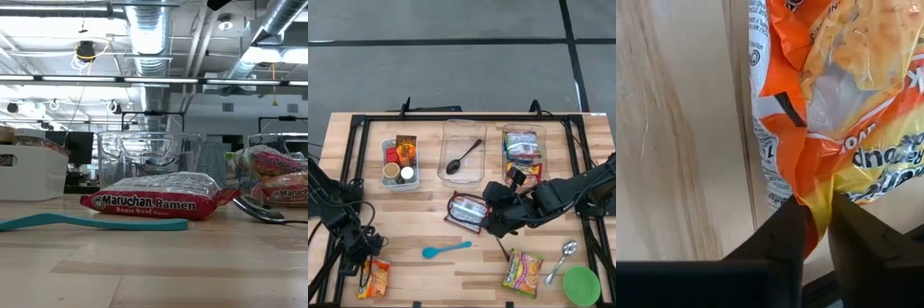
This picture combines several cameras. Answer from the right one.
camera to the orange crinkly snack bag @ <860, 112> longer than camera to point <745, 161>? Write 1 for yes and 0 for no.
0
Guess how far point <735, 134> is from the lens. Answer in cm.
12.5 cm.
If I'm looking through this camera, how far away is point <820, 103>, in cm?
9.8 cm.
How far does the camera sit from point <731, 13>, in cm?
11.3 cm.
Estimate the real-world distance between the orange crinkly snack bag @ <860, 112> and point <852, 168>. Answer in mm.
20 mm.
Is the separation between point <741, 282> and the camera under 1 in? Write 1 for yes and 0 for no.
0
